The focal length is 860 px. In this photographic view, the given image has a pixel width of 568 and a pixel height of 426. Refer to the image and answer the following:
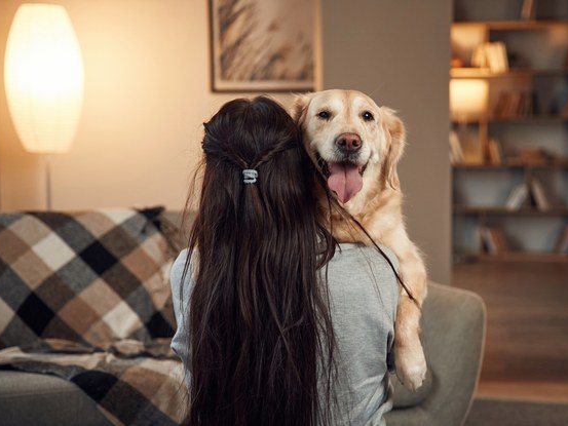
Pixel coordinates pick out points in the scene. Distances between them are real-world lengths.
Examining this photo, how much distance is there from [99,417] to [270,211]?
1501 millimetres

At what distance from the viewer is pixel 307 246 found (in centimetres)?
127

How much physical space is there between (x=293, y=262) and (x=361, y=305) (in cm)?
12

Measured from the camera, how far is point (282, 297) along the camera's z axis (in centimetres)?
128

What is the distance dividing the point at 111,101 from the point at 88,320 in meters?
1.26

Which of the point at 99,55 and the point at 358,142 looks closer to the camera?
the point at 358,142

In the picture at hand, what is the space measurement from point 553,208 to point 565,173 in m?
0.38

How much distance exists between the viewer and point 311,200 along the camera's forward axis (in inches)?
52.1

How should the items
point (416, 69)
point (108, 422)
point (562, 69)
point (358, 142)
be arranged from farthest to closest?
point (562, 69), point (416, 69), point (108, 422), point (358, 142)

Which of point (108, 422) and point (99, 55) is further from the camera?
point (99, 55)

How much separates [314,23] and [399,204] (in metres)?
2.23

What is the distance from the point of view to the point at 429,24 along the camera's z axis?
11.1 ft

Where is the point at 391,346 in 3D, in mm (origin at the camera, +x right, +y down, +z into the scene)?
(171, 212, 1356)

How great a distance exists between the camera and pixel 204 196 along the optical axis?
1284mm

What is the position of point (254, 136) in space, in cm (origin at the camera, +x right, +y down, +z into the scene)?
(-4, -11, 125)

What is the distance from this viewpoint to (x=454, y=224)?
7.98 m

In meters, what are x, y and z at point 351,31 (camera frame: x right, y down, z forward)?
(0.27, -0.72, 3.38)

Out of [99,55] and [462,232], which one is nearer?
[99,55]

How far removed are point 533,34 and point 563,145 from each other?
1051 millimetres

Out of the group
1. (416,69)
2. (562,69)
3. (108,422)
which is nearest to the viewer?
(108,422)

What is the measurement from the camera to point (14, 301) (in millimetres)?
2969

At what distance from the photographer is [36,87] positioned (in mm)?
3537

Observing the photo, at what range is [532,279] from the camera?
658 cm
